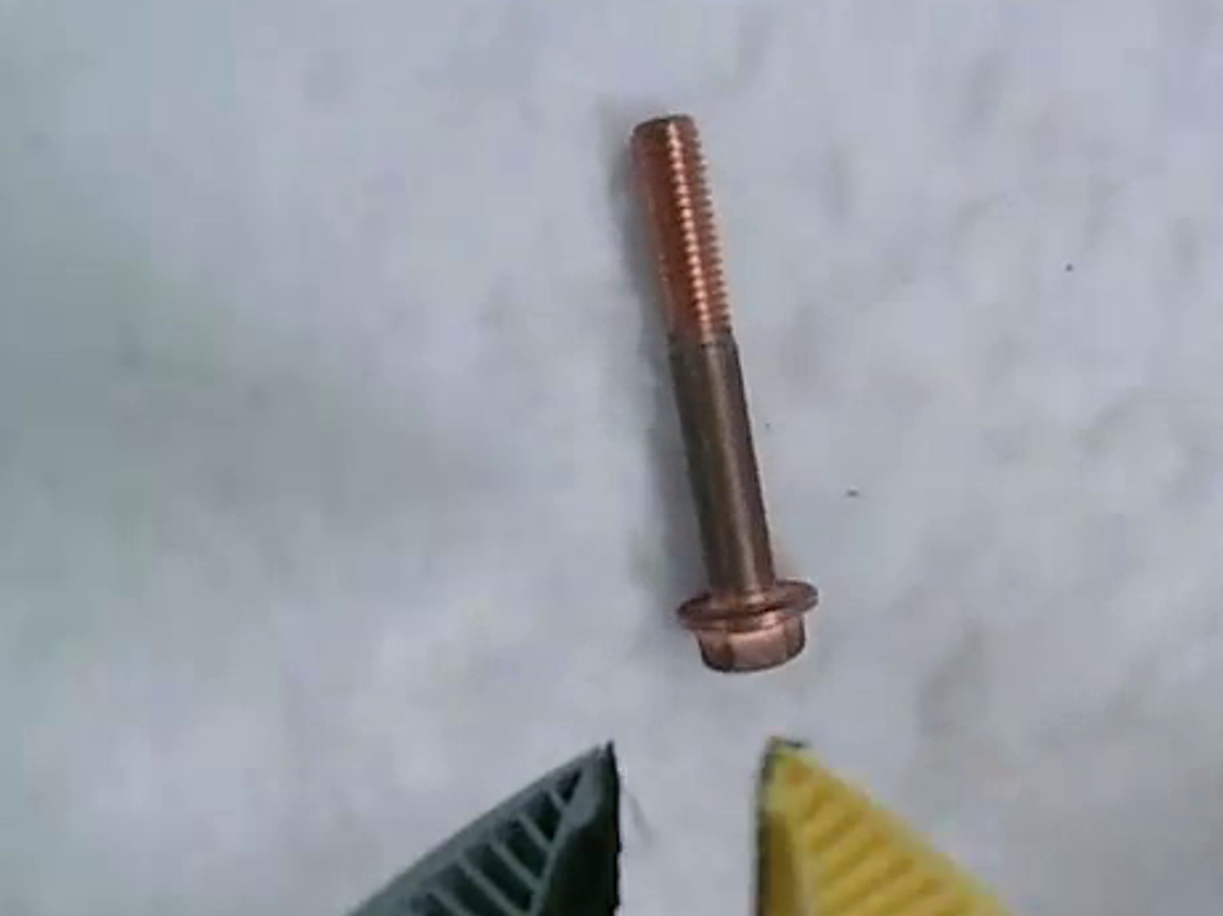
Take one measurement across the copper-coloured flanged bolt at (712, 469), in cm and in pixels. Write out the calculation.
Physical size ≈ 7.3 cm
Endpoints: (630, 149), (764, 667)
Apparent size = √((764 - 630)² + (667 - 149)²) = 535 px
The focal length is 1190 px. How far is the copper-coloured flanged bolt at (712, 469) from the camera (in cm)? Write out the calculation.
Depth = focal length · physical size / apparent size = 1190 · 7.3 / 535 = 16.2 cm
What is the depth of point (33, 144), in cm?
16.0
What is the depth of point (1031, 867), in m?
0.193
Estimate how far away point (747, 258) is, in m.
0.166
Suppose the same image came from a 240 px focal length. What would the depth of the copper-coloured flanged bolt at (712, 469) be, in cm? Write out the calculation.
Depth = focal length · physical size / apparent size = 240 · 7.3 / 535 = 3.3 cm
